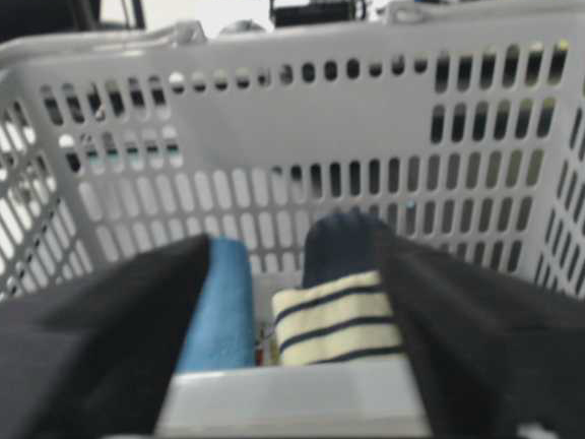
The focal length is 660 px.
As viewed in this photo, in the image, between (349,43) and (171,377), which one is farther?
(349,43)

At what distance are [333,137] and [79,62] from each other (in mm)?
172

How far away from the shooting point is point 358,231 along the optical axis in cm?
43.5

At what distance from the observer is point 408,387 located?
0.211m

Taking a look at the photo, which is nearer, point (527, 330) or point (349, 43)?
point (527, 330)

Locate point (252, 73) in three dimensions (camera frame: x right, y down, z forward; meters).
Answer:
(-0.026, -0.093, 0.421)

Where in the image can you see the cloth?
(217, 305)

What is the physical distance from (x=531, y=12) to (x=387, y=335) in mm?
222

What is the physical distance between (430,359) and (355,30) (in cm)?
31.7

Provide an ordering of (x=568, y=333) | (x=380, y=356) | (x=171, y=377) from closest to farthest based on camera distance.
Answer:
(x=568, y=333)
(x=171, y=377)
(x=380, y=356)

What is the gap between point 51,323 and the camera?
0.288 ft

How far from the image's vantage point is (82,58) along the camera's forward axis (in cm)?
40.8

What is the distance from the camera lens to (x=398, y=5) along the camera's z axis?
0.406 metres

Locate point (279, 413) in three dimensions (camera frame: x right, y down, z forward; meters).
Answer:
(-0.004, 0.061, 0.206)

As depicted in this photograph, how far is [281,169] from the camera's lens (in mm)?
471

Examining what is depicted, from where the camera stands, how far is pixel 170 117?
0.443m

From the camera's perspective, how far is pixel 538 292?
0.340ft
